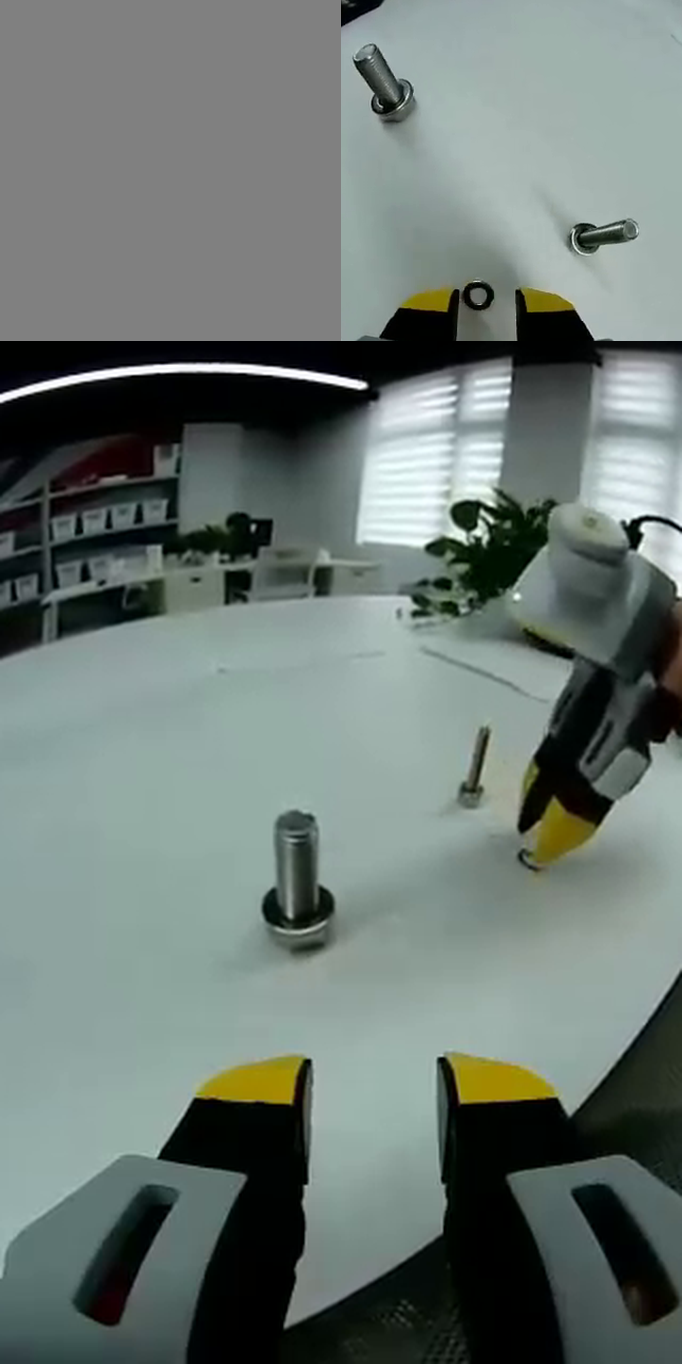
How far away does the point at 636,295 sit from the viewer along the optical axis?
12.5cm

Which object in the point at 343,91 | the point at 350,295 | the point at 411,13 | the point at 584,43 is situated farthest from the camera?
the point at 411,13

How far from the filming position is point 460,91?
17.5 centimetres

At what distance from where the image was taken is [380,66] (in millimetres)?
116

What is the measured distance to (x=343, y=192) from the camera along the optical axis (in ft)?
0.46

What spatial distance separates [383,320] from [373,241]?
0.192ft

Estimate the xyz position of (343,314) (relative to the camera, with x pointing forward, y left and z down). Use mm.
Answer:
(105, 122, 107)

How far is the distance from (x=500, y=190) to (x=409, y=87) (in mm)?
108

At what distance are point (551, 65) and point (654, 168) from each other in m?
0.13

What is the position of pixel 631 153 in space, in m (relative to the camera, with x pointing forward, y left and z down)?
(0.164, -0.099, -0.016)

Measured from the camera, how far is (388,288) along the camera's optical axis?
117 mm

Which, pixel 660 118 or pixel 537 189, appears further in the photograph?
pixel 660 118

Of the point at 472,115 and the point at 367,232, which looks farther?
the point at 472,115

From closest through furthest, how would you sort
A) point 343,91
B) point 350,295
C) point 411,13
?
1. point 350,295
2. point 343,91
3. point 411,13

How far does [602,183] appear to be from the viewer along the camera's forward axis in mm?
153

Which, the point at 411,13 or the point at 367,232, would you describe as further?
the point at 411,13

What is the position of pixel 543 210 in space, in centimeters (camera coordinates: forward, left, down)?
(14.3, -2.1, 2.6)

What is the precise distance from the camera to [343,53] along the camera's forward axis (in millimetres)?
205

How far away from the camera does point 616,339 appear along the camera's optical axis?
11.3 cm

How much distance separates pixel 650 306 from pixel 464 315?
0.455 feet

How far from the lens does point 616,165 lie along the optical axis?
0.521 feet

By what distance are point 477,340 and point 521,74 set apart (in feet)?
0.68

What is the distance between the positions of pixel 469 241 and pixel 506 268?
0.096ft
